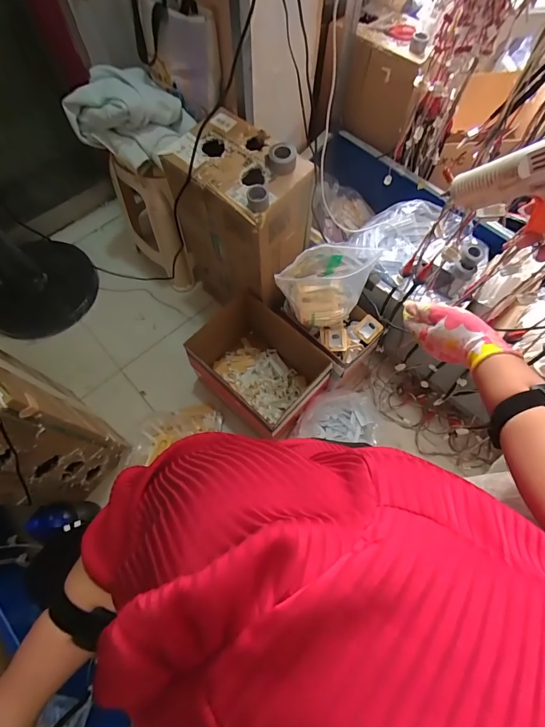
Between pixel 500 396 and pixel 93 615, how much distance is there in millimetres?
446

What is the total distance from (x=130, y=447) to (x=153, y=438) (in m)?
0.072

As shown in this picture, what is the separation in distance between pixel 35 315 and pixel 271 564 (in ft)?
4.637

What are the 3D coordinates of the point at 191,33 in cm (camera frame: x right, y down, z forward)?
(-18.4, -74.9, 78.9)

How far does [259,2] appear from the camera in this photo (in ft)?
2.193

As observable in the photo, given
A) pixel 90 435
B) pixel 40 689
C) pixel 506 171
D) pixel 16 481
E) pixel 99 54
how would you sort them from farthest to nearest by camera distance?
pixel 99 54, pixel 90 435, pixel 16 481, pixel 506 171, pixel 40 689

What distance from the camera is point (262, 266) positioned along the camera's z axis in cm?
89.3

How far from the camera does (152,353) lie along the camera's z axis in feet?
4.154

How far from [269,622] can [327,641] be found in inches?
0.79

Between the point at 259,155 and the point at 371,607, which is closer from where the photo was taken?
the point at 371,607

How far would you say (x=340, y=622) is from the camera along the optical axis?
0.118 meters

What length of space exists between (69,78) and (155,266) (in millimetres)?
637

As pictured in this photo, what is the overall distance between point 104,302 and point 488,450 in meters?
1.452

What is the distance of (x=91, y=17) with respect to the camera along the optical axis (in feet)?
3.290

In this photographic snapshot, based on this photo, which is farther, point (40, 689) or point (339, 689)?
point (40, 689)

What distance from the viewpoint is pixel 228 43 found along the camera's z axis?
84.4 centimetres

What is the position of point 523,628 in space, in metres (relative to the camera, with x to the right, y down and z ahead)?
(0.089, 0.094, 0.123)

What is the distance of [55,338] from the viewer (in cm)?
125.5

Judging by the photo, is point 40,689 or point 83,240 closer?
point 40,689

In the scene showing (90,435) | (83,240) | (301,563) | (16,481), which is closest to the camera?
(301,563)

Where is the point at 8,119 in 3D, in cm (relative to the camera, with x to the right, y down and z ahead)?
(-94.0, -86.9, 123.9)

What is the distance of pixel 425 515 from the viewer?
0.528ft

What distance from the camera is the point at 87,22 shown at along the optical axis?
1.018 m
